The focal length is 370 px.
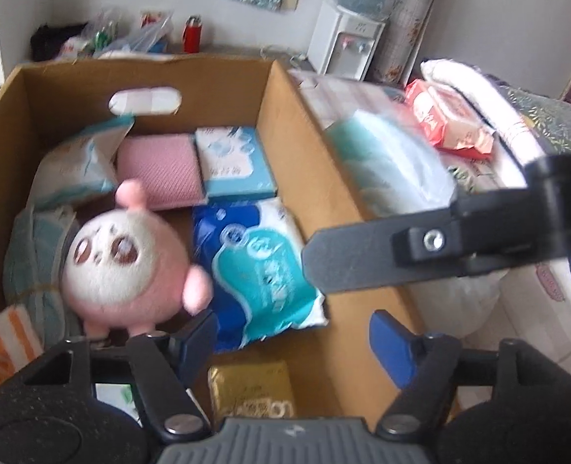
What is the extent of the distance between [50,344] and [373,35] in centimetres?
189.2

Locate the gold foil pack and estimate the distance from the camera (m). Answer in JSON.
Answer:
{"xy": [253, 388], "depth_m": 0.219}

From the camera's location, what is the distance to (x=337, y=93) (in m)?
0.629

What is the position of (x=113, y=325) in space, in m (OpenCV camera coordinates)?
(-0.120, 0.065, 0.232)

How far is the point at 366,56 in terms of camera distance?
5.752 ft

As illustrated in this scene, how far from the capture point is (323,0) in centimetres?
167.4

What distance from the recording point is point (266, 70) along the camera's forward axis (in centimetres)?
38.6

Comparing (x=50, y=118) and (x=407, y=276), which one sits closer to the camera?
(x=407, y=276)

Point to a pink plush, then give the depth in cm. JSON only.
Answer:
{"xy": [122, 270], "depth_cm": 22.7}

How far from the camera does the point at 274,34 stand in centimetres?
182.8

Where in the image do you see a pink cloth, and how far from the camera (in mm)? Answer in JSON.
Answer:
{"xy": [157, 176], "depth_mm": 346}

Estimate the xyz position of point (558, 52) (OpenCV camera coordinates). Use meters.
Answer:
(1.956, -1.292, 1.877)

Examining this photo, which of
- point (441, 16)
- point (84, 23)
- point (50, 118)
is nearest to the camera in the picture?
point (50, 118)

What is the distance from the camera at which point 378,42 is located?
1803 millimetres

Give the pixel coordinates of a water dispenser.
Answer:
(349, 43)

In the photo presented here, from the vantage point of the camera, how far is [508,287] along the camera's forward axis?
1.312 feet

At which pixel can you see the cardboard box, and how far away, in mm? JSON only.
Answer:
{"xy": [290, 132], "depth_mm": 336}

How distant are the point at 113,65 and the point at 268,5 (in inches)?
66.11

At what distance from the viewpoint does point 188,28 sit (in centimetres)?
163.3

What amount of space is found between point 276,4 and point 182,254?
1.862 metres

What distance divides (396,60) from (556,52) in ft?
4.455

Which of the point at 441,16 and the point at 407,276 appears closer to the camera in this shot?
the point at 407,276

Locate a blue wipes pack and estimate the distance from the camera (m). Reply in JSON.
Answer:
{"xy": [260, 275], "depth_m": 0.261}
